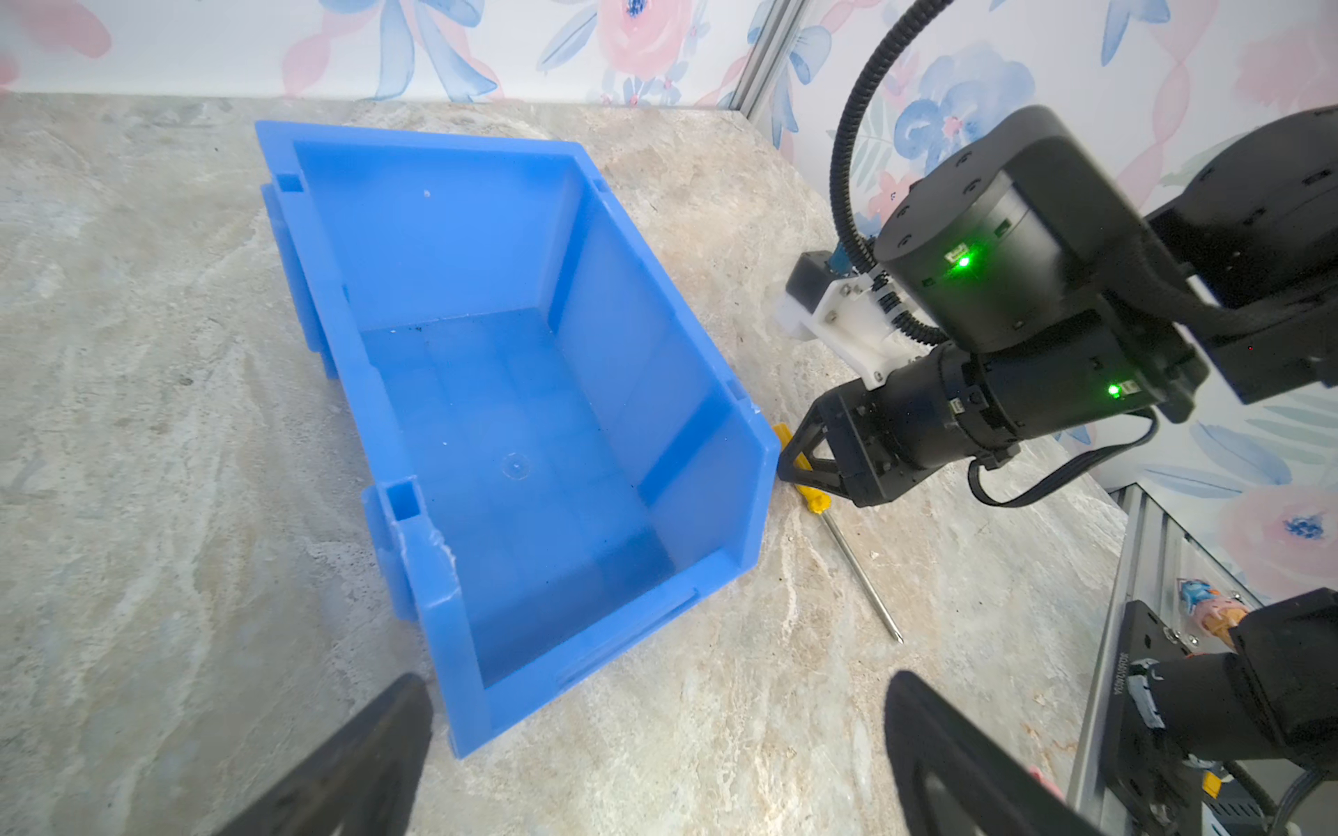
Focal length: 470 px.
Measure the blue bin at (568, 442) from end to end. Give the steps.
Physical size: about 24.3 cm
Endpoints: (419, 133), (636, 642)
Size in pixels = sqrt((636 - 419)^2 + (642 - 133)^2) = 553 px
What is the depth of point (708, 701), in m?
0.249
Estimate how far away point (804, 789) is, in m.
0.245
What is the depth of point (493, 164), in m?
0.247
